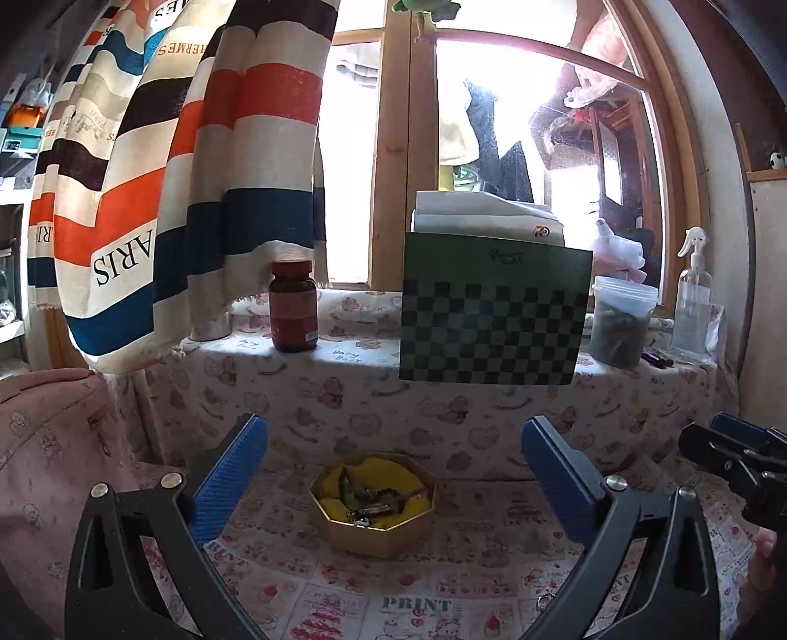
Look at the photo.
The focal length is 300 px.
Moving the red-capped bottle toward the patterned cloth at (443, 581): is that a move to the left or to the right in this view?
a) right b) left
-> a)
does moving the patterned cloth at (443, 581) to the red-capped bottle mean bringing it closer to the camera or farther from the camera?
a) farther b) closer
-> a)
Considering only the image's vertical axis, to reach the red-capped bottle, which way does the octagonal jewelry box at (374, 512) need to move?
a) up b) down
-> a)
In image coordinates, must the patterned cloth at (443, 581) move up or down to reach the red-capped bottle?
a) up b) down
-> a)
